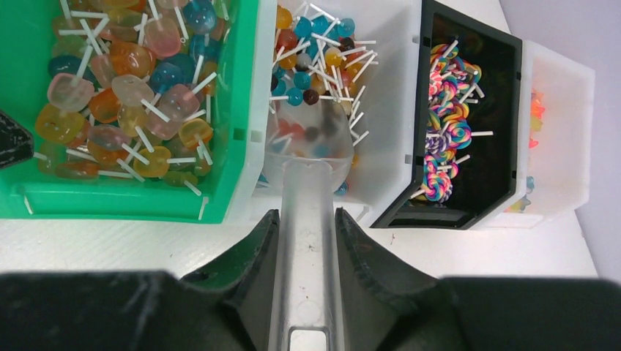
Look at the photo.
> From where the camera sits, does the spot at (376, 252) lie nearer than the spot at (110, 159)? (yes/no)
Yes
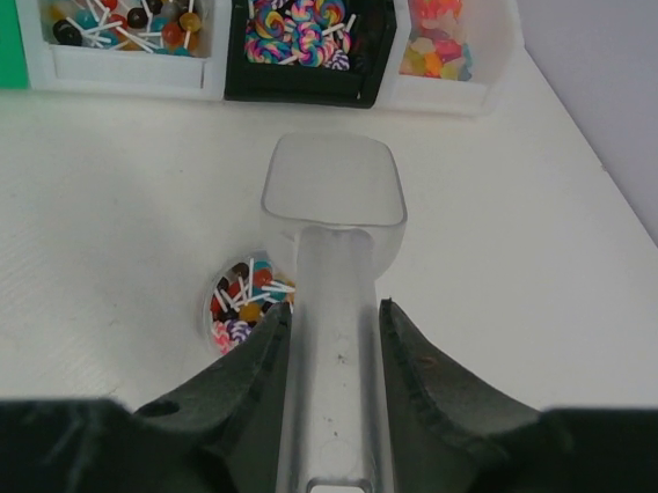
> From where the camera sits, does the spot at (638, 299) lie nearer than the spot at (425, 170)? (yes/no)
No
